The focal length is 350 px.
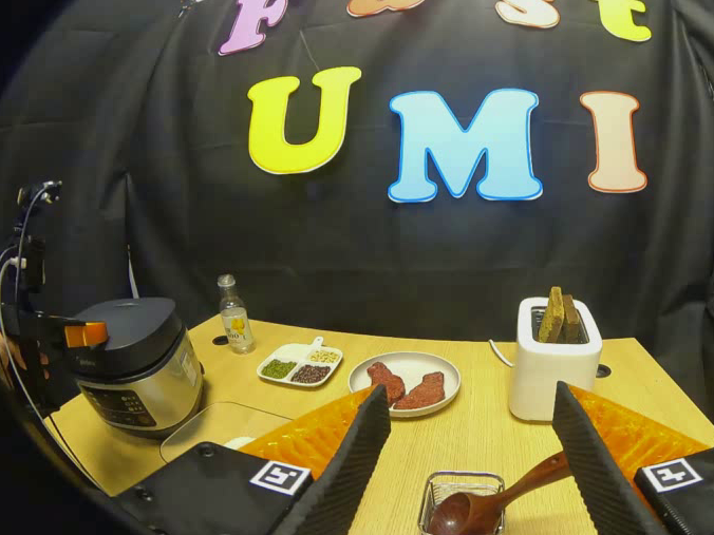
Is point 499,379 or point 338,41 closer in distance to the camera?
point 499,379

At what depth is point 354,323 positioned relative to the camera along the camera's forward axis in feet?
2.98

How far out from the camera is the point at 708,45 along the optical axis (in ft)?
1.00

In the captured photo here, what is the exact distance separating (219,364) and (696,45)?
1592mm

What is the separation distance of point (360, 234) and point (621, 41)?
96.0cm

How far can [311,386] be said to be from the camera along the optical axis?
61.5cm

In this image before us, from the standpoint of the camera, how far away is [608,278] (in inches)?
25.86

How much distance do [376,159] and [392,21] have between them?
0.47m

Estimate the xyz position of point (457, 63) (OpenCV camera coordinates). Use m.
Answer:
(0.207, -0.582, 0.679)

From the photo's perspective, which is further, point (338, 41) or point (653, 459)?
point (338, 41)

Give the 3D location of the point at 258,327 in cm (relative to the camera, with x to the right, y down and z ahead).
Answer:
(-29.7, 19.3, 94.0)

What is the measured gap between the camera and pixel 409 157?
2.511 ft

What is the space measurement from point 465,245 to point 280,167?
53.5cm

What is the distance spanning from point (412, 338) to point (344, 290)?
8.86 inches

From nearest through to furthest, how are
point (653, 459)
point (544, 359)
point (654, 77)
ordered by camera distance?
1. point (653, 459)
2. point (544, 359)
3. point (654, 77)

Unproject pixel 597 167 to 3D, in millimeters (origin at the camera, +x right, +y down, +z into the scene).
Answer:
(546, -273, 611)

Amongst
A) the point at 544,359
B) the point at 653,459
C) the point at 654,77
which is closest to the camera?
the point at 653,459

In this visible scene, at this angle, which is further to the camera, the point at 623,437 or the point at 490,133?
the point at 490,133

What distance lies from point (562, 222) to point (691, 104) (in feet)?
1.82

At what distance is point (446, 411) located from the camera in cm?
49.5

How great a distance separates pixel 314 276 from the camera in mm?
909

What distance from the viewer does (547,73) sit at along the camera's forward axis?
1.995 feet

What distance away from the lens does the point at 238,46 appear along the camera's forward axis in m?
0.84
